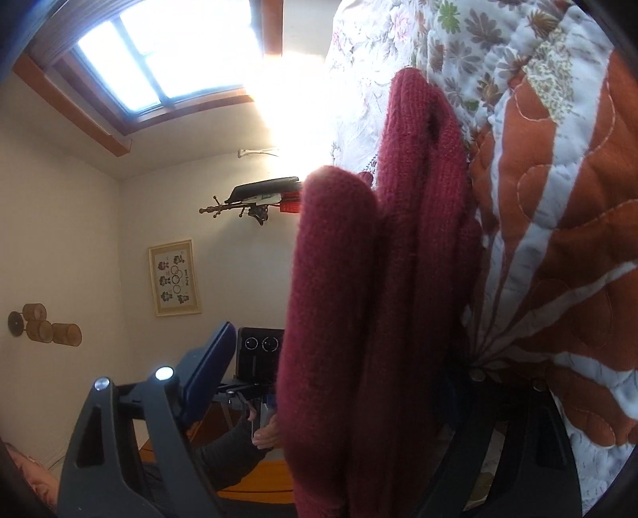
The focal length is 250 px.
What's the distance from my viewpoint to the spot at pixel (223, 171)? Roughly is fine. Reply in plain English.
Answer:
The camera sees the spot at pixel (223, 171) at a depth of 2.7 meters.
What's the distance from my viewpoint to the spot at pixel (156, 90)? Roughly is fine. Reply in plain English.
Answer:
The camera sees the spot at pixel (156, 90) at a depth of 1.4 meters.
What's the distance from my viewpoint to the spot at pixel (278, 268)? Roughly is fine. Reply in plain English.
Answer:
The camera sees the spot at pixel (278, 268) at a depth of 2.7 meters.
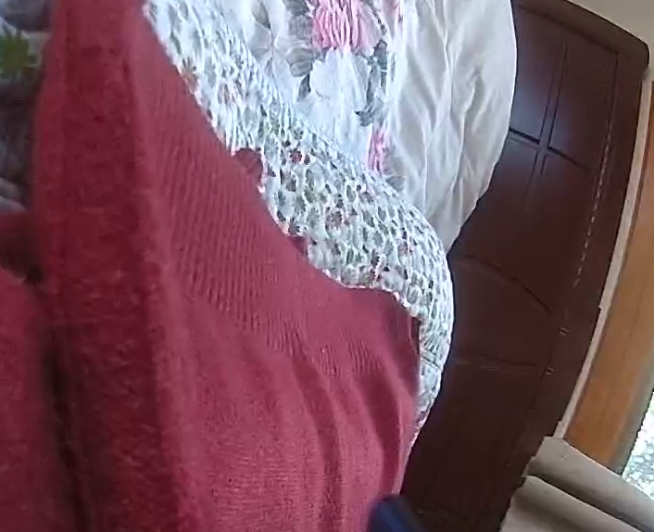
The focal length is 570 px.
What's the distance from my viewpoint to the spot at pixel (643, 299)? Roughly is fine. Reply in plain English.
Answer:
The camera sees the spot at pixel (643, 299) at a depth of 1.3 meters.
What's the distance from my viewpoint to the spot at pixel (496, 30)? Roughly is fine. Reply in plain English.
Answer:
The camera sees the spot at pixel (496, 30) at a depth of 1.0 meters.
What's the distance from my viewpoint to the spot at pixel (592, 259)? Roughly is fine. Reply in plain English.
Answer:
The camera sees the spot at pixel (592, 259) at a depth of 1.3 meters.
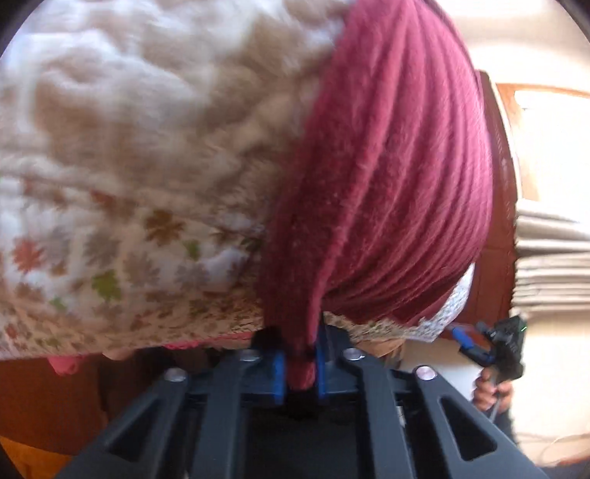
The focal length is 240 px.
What's the distance from my viewpoint to the spot at pixel (495, 198)? Roughly is fine. Reply in plain English.
Answer:
The camera sees the spot at pixel (495, 198) at a depth of 0.9 meters.
What's the distance from my viewpoint to the spot at pixel (493, 254)? Roughly is fine. Reply in plain English.
Answer:
The camera sees the spot at pixel (493, 254) at a depth of 0.9 meters.
What's the distance from my viewpoint to the spot at pixel (499, 249)? Roughly is fine. Reply in plain English.
Answer:
The camera sees the spot at pixel (499, 249) at a depth of 0.8 meters.
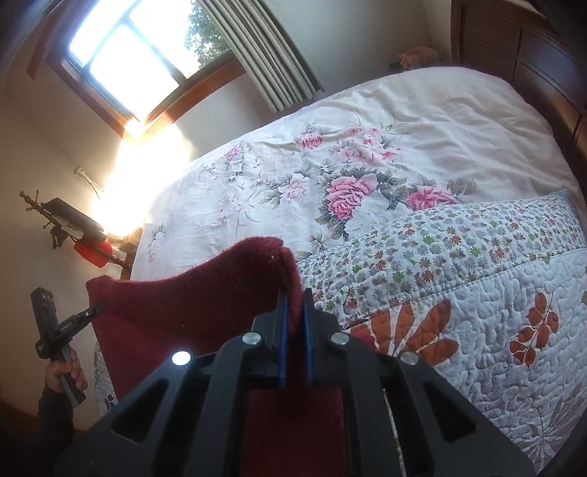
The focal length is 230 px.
What's the distance from my viewpoint to the spot at pixel (408, 115)? Roughly is fine. Reply in plain English.
Answer:
The camera sees the spot at pixel (408, 115) at a depth of 0.6 meters.
What's the distance from my viewpoint to the spot at pixel (412, 194)? Roughly is fine. Reply in plain English.
Answer:
The camera sees the spot at pixel (412, 194) at a depth of 0.4 meters.
What's the distance from my viewpoint to the spot at pixel (183, 208)? Roughly is fine. Reply in plain English.
Answer:
The camera sees the spot at pixel (183, 208) at a depth of 1.0 meters.
